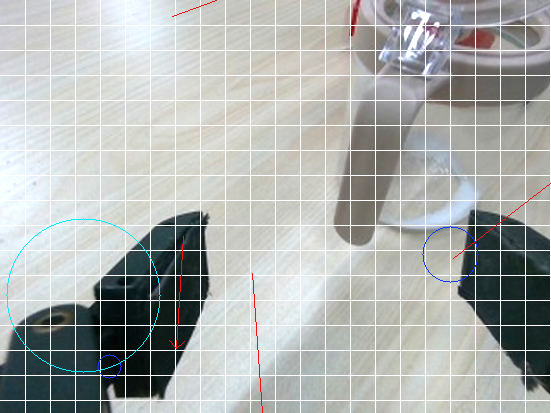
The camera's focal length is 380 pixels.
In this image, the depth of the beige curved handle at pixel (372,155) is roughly 121 millimetres.
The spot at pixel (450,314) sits 155 millimetres from the camera.
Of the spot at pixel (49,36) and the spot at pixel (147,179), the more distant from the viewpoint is the spot at pixel (49,36).
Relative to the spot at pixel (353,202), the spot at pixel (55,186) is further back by 71 millimetres.
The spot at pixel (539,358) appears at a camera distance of 68 millimetres.
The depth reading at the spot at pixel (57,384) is 54 millimetres.
